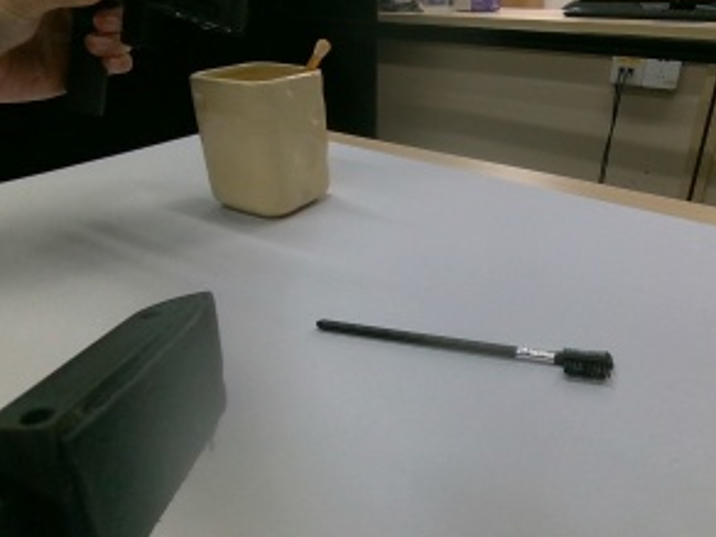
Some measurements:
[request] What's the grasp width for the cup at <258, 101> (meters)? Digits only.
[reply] 0.096
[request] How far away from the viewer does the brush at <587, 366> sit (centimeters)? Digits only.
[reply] 27.2
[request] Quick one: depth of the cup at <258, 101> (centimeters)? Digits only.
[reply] 39.0
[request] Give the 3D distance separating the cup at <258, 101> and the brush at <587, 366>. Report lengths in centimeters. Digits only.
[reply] 29.5
